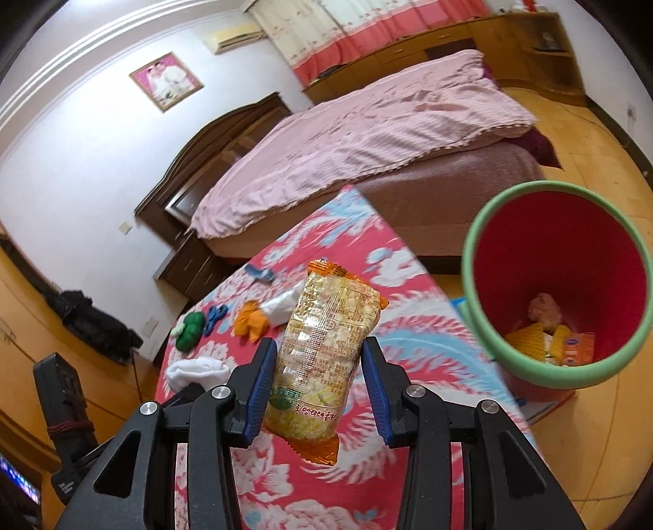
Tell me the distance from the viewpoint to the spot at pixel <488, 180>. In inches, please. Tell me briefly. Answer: In camera coordinates, the spot at pixel <488, 180> has a depth of 18.3 inches.
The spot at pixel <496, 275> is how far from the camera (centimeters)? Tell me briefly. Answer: The distance from the camera to the spot at pixel <496, 275> is 28.3 centimeters.
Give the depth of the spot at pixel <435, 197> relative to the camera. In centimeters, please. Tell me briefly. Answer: The camera is separated from the spot at pixel <435, 197> by 58.4 centimeters.
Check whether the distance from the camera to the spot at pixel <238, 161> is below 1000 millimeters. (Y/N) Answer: N
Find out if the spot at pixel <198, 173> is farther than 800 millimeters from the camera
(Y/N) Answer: Y
